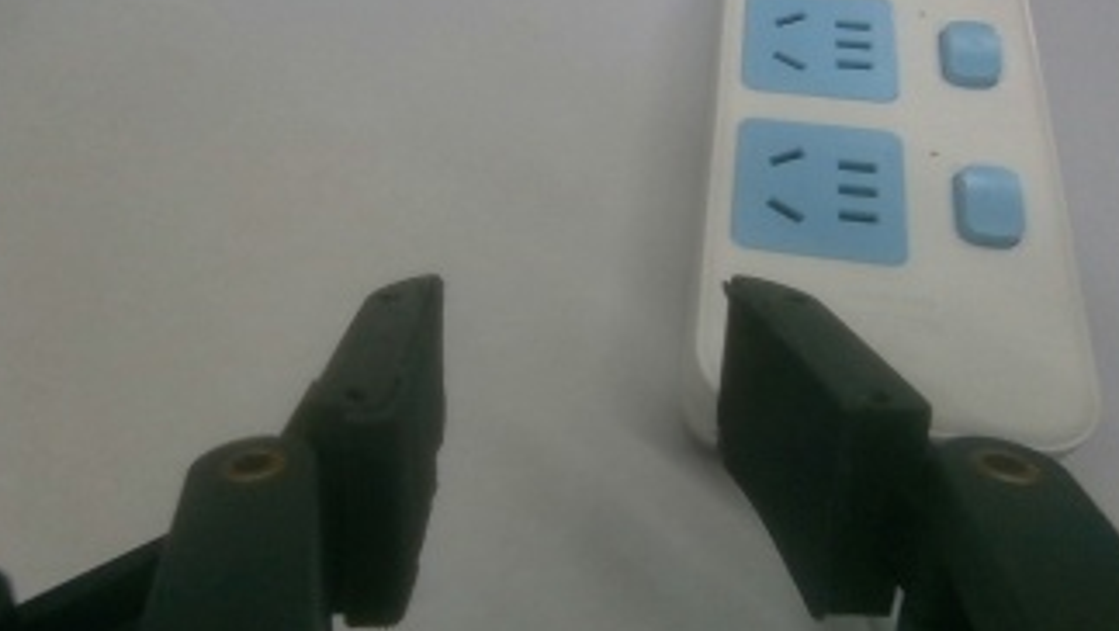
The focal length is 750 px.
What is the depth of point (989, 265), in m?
0.144
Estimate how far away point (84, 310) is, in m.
0.188
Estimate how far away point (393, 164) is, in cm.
20.3
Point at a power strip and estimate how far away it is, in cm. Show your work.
Pixel: (885, 171)
Edge pixels: (714, 149), (1054, 162)
Apparent size = √((1054 - 714)² + (162 - 149)²) = 340 px
True size ≈ 7.0 cm
Distance from the camera = focal length · true size / apparent size = 750 · 7.0 / 340 = 15.4 cm
